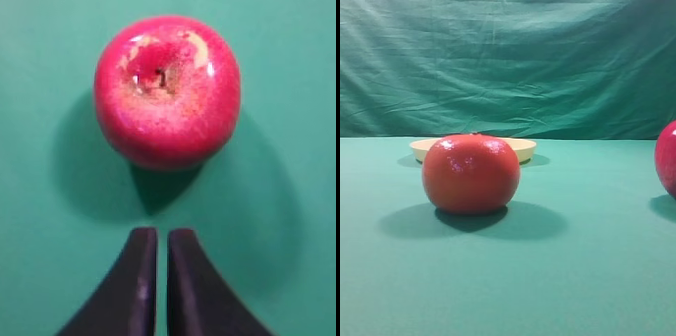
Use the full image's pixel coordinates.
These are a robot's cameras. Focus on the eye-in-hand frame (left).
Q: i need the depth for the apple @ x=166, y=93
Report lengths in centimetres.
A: Maybe 22.9 centimetres.
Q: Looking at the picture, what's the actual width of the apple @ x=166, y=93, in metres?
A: Best guess: 0.069 metres.
